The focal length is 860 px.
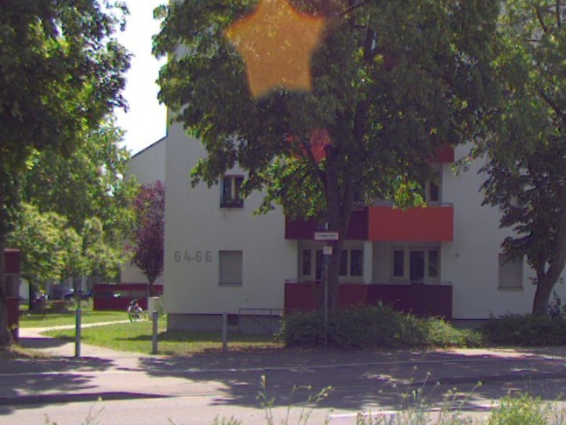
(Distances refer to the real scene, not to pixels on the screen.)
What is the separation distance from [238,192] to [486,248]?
9.08 metres

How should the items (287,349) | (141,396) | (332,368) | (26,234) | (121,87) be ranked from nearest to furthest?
1. (141,396)
2. (332,368)
3. (287,349)
4. (121,87)
5. (26,234)

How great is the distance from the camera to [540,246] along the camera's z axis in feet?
79.5

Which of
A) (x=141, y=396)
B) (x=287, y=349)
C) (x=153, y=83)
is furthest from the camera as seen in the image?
(x=153, y=83)

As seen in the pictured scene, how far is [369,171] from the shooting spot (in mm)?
20695

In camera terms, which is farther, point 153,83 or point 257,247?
point 257,247

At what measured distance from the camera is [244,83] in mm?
17874

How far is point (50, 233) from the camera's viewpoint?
156ft

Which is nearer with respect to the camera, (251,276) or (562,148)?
(562,148)

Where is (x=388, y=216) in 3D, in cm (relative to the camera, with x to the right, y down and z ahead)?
(374, 16, 3014)

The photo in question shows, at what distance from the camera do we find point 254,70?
17657 mm

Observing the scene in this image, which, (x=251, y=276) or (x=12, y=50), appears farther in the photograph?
(x=251, y=276)

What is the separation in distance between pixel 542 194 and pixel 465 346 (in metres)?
8.42

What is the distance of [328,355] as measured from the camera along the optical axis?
15553 millimetres

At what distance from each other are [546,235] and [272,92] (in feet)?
35.2

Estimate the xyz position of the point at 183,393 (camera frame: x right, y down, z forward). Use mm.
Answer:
(-1210, 2139, 10548)

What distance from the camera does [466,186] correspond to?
1189 inches

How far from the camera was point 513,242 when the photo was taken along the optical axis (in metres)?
24.4

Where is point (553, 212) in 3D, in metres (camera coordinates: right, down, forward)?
(7.66, -0.01, 24.04)

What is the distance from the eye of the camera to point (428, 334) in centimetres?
2055

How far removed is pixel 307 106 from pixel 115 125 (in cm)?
5341

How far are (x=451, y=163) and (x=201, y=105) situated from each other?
1272cm

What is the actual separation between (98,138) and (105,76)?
168 feet
